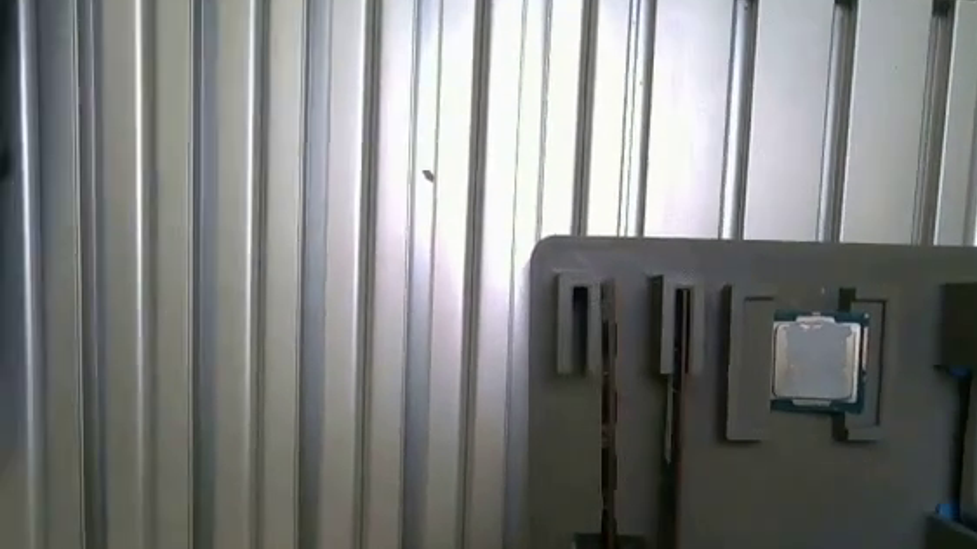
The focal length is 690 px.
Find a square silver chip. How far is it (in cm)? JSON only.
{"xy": [817, 348], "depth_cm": 24.9}
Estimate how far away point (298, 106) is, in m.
0.25
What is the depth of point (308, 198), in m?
0.25
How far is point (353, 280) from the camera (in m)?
0.26
